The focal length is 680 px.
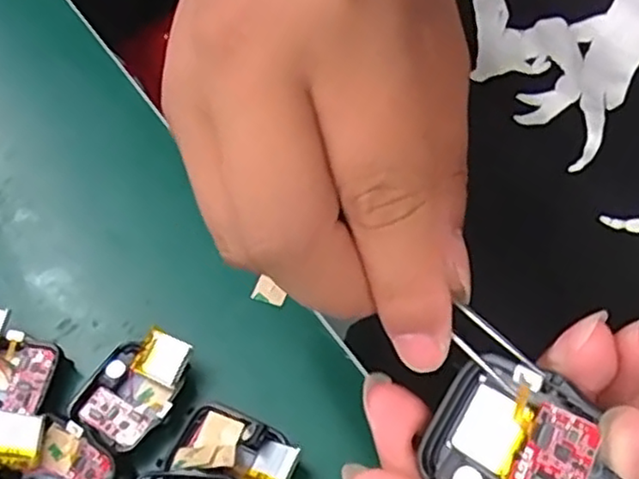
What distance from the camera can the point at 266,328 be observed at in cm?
30.7

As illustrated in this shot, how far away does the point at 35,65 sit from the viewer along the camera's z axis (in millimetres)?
425

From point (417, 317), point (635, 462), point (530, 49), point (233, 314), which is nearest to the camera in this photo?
point (635, 462)

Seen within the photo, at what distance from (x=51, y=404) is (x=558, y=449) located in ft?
0.692

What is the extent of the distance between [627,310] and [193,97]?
0.539ft

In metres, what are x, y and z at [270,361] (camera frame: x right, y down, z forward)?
(-0.021, 0.054, 0.300)

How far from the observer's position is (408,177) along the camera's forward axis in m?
0.151

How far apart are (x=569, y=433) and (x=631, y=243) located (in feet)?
0.330

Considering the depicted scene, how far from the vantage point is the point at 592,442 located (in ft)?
0.493

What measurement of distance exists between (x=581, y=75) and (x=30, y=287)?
25.6 cm

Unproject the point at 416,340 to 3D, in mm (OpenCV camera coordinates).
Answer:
(24, 24, 166)

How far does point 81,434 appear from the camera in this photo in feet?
0.851

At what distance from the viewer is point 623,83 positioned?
0.206m

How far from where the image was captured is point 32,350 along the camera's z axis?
0.959 feet

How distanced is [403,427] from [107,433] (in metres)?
0.147

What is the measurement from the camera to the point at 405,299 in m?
0.161

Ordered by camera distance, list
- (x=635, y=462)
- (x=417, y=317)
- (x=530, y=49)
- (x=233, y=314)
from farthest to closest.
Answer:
1. (x=233, y=314)
2. (x=530, y=49)
3. (x=417, y=317)
4. (x=635, y=462)

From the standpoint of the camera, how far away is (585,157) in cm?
23.2

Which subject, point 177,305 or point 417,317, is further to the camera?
point 177,305

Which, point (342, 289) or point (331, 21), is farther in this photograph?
point (342, 289)

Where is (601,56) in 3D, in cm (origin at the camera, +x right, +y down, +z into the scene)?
(8.6, -5.6, 20.8)

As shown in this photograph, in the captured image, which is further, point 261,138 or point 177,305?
point 177,305

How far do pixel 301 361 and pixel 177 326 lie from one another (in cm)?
5.8
